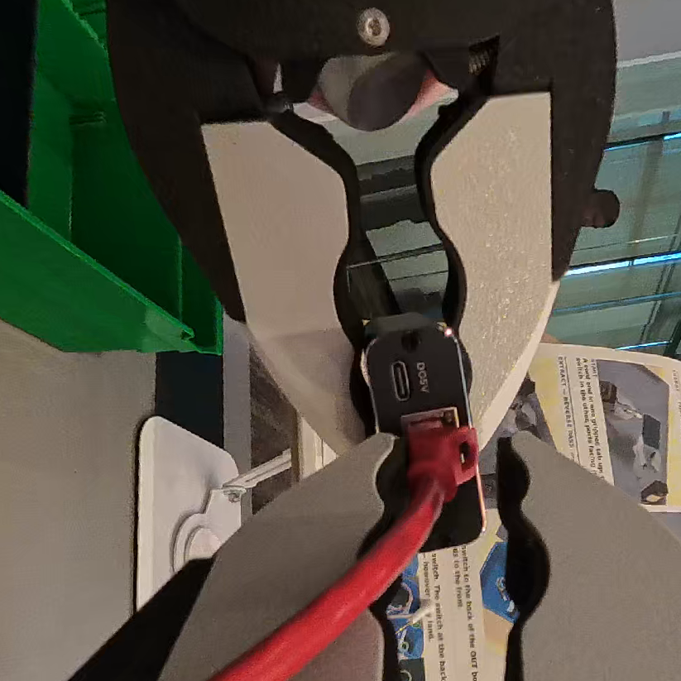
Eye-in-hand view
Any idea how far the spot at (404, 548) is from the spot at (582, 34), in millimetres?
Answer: Straight line: 107 millimetres.
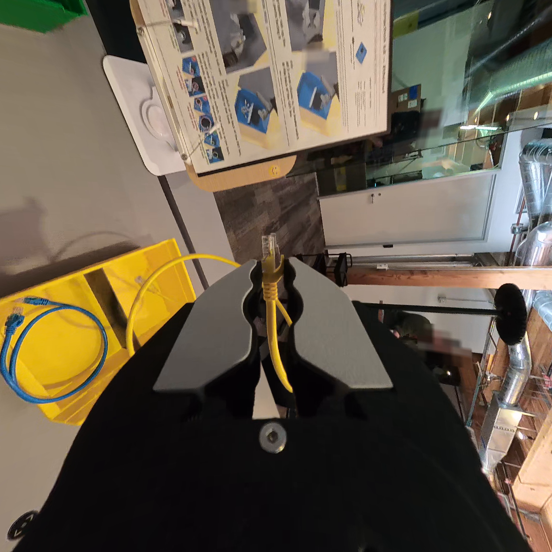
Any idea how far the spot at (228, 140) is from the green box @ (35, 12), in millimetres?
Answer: Straight line: 297 millimetres.
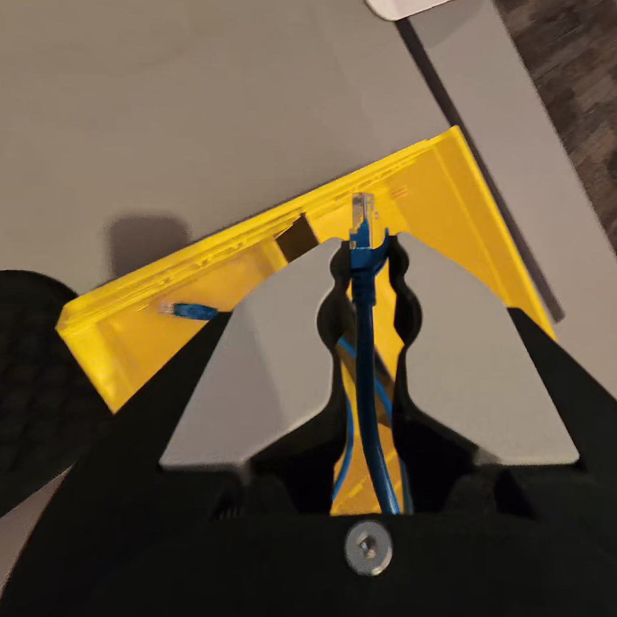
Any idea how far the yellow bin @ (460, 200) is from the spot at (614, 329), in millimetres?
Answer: Straight line: 383 millimetres.
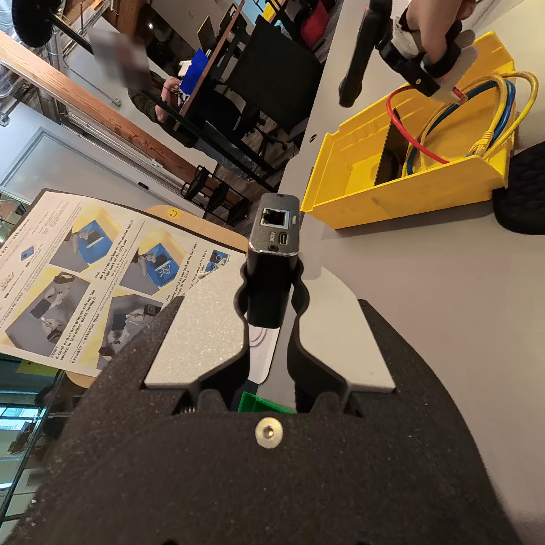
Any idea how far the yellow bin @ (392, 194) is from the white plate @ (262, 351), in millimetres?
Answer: Straight line: 408 millimetres.
